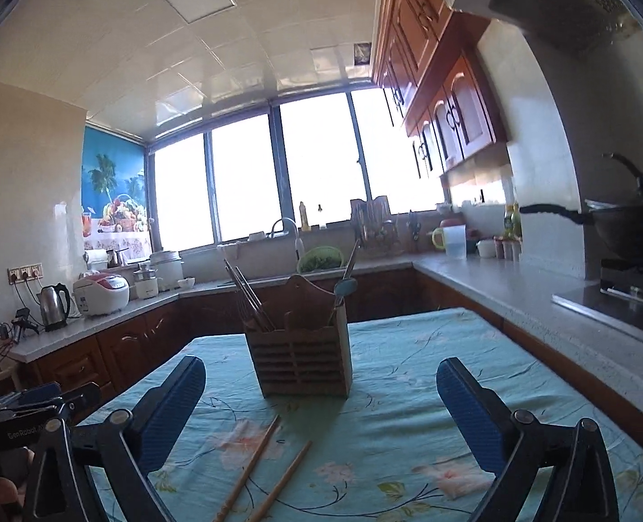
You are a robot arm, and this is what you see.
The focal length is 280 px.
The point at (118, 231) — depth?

about 1752 millimeters

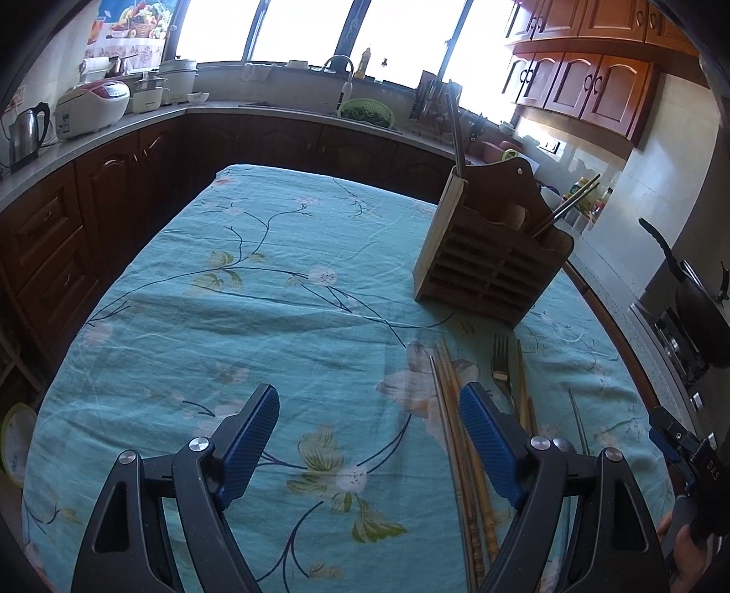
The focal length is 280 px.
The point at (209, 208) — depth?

about 338 millimeters

